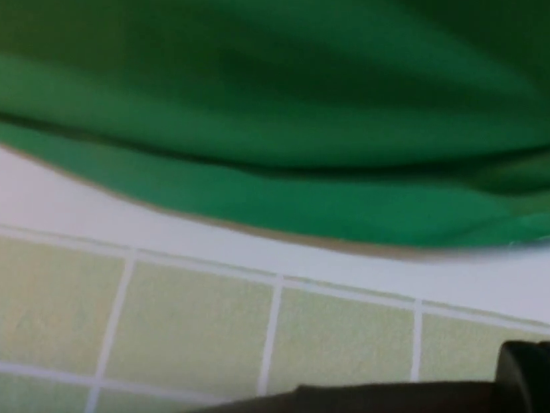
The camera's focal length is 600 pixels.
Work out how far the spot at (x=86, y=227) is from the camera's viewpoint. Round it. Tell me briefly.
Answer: 0.20 m.
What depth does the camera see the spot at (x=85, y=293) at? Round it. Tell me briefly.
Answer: Roughly 0.19 m from the viewpoint.
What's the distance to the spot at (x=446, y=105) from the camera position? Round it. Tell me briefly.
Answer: 0.18 m or so.
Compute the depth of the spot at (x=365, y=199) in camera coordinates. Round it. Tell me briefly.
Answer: Estimated at 0.20 m.
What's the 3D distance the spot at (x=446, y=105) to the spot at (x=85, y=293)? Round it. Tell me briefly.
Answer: They're about 0.12 m apart.
